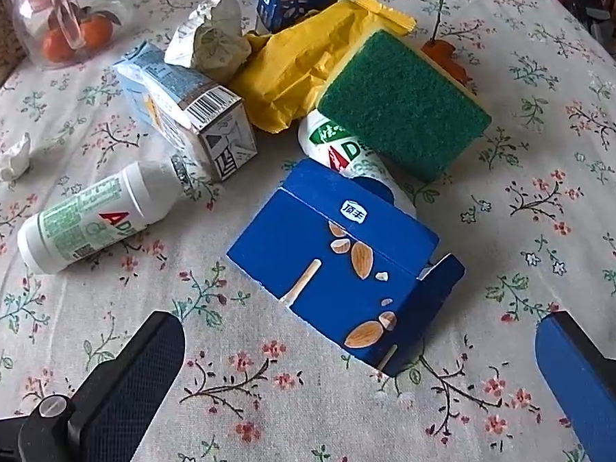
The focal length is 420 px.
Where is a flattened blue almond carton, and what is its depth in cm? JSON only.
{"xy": [341, 269], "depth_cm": 18.6}
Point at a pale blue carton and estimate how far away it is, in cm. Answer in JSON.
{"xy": [191, 107], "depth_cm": 20.7}
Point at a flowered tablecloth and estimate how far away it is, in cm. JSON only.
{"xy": [306, 454], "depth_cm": 15.4}
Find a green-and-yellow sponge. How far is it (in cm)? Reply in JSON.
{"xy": [402, 102], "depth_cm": 21.0}
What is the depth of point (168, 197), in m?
0.20
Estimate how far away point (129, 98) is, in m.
0.26
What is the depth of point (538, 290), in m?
0.21
